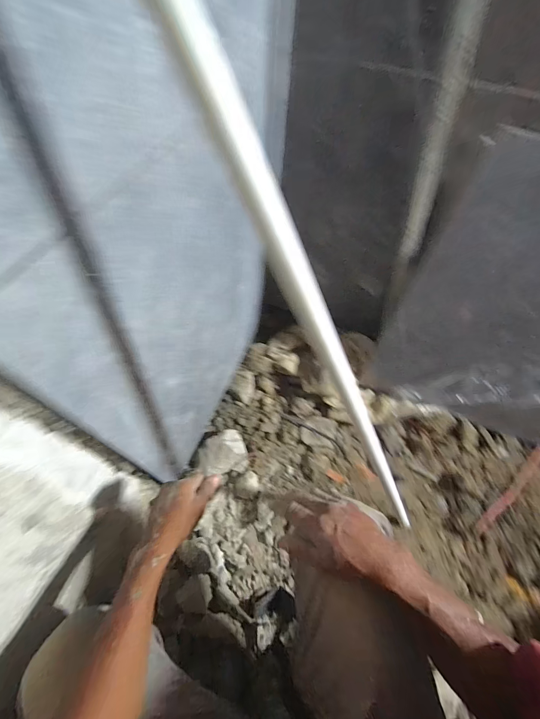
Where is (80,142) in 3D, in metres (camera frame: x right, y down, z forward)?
(-0.135, -0.155, 0.217)

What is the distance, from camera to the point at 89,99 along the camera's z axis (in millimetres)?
212

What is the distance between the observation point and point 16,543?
0.328m

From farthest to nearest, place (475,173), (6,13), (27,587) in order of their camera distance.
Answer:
(475,173) → (27,587) → (6,13)

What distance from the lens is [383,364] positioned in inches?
34.70

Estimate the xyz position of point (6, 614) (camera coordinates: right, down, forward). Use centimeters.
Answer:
(-30.4, 29.5, 35.1)

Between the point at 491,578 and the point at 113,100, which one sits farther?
the point at 491,578

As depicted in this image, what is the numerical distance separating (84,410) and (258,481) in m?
0.526

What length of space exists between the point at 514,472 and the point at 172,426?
88.0 cm

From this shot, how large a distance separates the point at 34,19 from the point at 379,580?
0.510 metres

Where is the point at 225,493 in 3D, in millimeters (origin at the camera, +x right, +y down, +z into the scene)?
(-104, 318, 720)

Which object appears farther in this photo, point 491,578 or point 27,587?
point 491,578

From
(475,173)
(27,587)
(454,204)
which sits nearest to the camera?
(27,587)

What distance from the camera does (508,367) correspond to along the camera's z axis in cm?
70.6

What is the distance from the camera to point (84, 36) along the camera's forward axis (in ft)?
0.637

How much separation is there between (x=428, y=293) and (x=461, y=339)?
0.132 metres

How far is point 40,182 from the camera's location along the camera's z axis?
202 mm

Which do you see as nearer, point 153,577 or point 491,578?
point 153,577

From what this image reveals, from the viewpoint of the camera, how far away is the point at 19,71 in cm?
17.1

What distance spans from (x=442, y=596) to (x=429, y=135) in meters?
0.602

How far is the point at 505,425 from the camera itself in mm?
822

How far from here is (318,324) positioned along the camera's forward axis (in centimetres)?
26.8

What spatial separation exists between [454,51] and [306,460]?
0.788 metres
